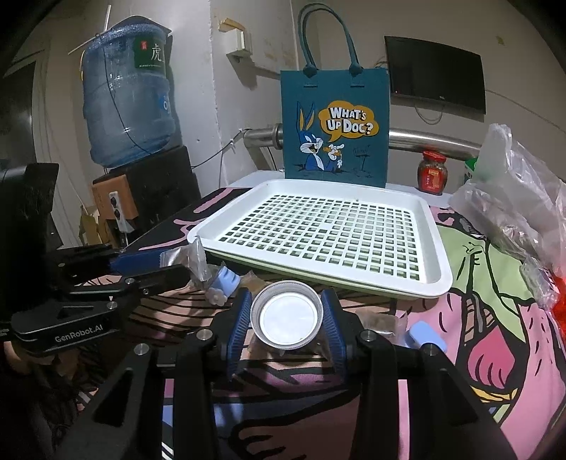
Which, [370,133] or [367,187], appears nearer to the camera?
[367,187]

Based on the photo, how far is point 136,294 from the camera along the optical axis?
0.370 ft

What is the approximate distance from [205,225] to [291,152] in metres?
0.322

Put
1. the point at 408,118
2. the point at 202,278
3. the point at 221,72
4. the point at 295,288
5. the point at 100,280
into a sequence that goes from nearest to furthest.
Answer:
1. the point at 295,288
2. the point at 202,278
3. the point at 100,280
4. the point at 221,72
5. the point at 408,118

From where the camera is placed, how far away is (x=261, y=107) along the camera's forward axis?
675 mm

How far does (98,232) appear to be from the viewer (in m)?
0.752

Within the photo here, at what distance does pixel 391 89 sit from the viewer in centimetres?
108.6

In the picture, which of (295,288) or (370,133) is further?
(370,133)

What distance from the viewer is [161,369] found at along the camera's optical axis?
6.1 cm

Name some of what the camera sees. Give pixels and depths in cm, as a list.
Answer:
- red-capped jar [432, 172]: 41.6 cm
- round metal lid [287, 318]: 11.9 cm

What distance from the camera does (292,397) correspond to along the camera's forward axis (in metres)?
0.125

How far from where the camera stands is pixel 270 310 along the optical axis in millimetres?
124

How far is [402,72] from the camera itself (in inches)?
38.58

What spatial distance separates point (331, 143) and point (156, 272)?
463mm

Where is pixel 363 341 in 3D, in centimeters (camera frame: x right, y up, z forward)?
(3.0, -4.0, 7.2)

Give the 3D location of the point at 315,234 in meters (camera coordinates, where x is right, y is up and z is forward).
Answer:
(0.041, 0.004, 0.292)

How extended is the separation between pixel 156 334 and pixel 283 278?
0.151 metres

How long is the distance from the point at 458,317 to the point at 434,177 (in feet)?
1.281
